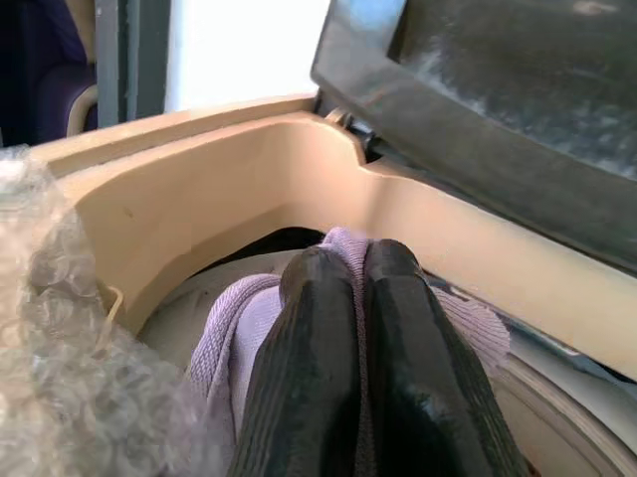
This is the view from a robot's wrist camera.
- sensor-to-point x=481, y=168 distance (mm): 302
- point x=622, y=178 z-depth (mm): 261
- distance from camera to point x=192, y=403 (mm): 97
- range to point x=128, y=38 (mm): 572
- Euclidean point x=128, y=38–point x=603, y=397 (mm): 699
